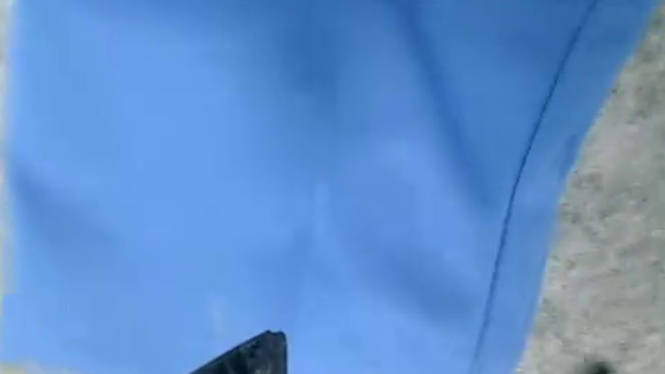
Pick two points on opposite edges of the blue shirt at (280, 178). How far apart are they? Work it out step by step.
True size ≈ 16.2 cm
Edges: (4, 173), (562, 185)
Size in the image = √((562 - 4)² + (185 - 173)²) = 558 px
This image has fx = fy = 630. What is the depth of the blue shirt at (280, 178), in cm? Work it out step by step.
Distance = focal length × true size / size in the image = 630 × 16.2 / 558 = 18.3 cm
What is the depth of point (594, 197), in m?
0.181
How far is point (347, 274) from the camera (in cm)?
19.2
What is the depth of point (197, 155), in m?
0.181
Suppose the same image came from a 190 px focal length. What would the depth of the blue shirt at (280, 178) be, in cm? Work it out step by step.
Distance = focal length × true size / size in the image = 190 × 16.2 / 558 = 5.5 cm
